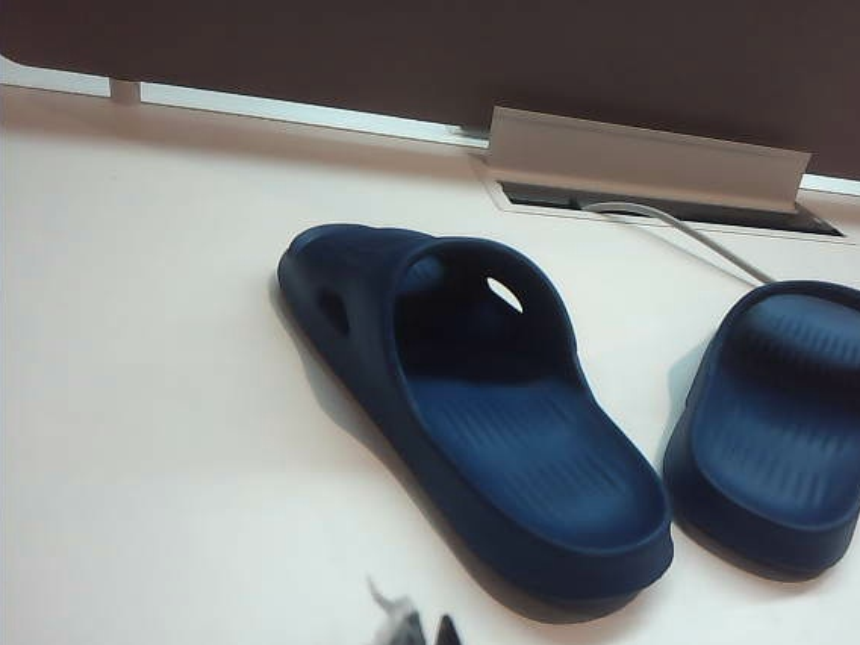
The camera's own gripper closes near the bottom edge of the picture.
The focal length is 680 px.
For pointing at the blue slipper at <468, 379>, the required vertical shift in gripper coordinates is down.
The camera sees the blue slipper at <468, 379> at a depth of 33.4 cm.
